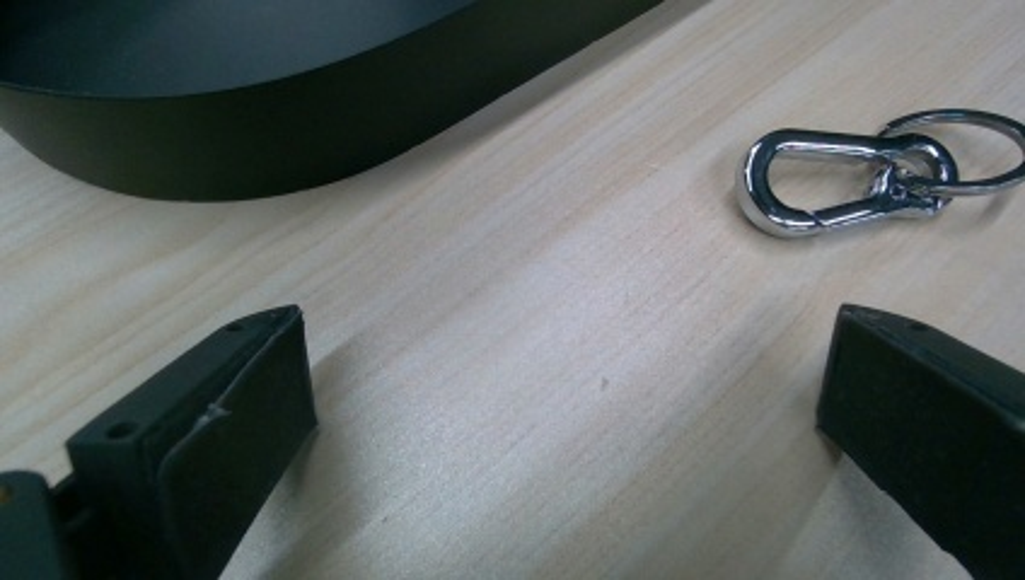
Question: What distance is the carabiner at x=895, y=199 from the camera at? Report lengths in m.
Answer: That's 0.113m.

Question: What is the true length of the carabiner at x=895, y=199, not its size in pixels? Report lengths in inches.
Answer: 1.6in, roughly.

